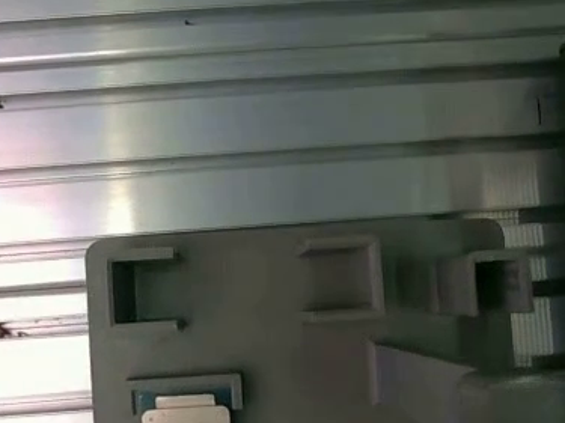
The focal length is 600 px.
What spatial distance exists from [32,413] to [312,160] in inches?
7.77

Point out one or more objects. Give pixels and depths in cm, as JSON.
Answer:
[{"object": "grey plastic fixture plate", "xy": [318, 396], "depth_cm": 30.0}]

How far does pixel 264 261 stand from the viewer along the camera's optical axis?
306mm

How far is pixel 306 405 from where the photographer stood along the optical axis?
0.978 ft

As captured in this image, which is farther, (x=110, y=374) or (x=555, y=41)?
(x=555, y=41)

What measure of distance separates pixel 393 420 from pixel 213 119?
183 mm

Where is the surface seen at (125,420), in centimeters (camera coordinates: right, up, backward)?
(-7.9, -10.5, -28.5)

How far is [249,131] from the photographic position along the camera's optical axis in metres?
0.320

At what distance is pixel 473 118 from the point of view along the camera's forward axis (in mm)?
336

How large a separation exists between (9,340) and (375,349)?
0.188 m

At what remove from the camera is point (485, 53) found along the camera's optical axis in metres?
0.342

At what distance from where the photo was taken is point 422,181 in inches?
12.89

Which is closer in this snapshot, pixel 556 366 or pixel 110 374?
pixel 110 374

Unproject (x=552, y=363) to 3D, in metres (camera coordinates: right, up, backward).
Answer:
(0.143, -0.081, -0.323)

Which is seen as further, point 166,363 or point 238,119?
point 238,119

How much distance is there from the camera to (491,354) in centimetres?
31.5

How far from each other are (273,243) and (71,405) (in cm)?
13.4

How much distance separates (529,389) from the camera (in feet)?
0.558
